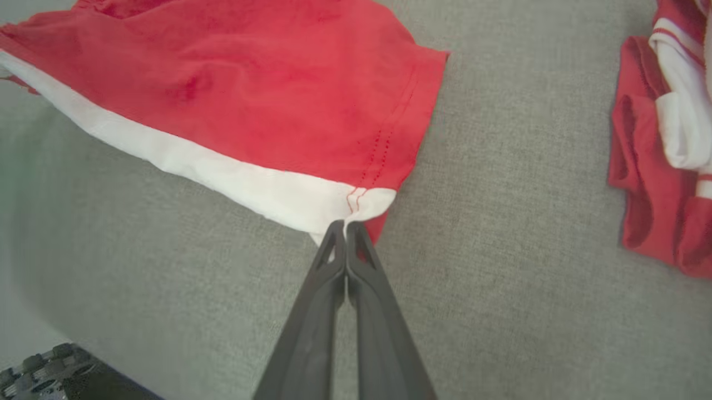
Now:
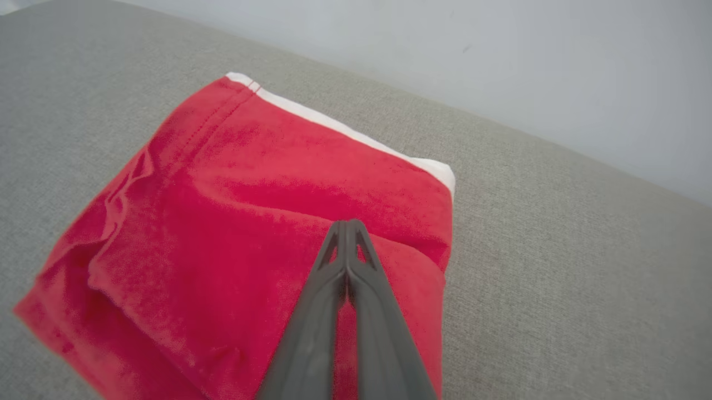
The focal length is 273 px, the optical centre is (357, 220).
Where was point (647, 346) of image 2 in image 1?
[484, 29]
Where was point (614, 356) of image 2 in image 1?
[450, 39]
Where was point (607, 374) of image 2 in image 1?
[440, 49]
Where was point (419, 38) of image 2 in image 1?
out of view
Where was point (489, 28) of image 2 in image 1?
out of view
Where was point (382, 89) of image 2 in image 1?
out of view
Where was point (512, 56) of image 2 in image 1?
out of view
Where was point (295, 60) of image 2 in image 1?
out of view
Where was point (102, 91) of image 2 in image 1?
out of view
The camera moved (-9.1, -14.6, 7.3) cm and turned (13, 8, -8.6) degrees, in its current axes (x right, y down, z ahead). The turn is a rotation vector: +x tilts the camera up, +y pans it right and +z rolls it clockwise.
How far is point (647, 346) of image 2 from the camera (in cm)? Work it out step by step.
Same point in image 1: (484, 29)
Lens distortion: too large to triangulate
Depth ≈ 14.7 cm
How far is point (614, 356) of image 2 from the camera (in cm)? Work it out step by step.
Same point in image 1: (450, 39)
Lens distortion: too large to triangulate
Depth ≈ 14.4 cm
